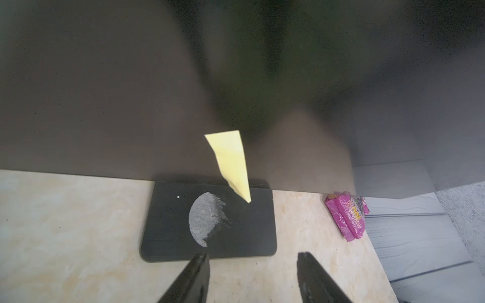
How far across, left or right, is the yellow sticky note at pixel (236,171) from the jaws in cm?
left: 0.7 centimetres

If the end effector travels 9.3 centimetres straight along where it's pointed, does it stop short of the yellow sticky note at pixel (236,171)? Reply YES or NO.
NO

Do the fingers need to come up or go down in the wrist cam's view to aim at the yellow sticky note at pixel (236,171)?
up

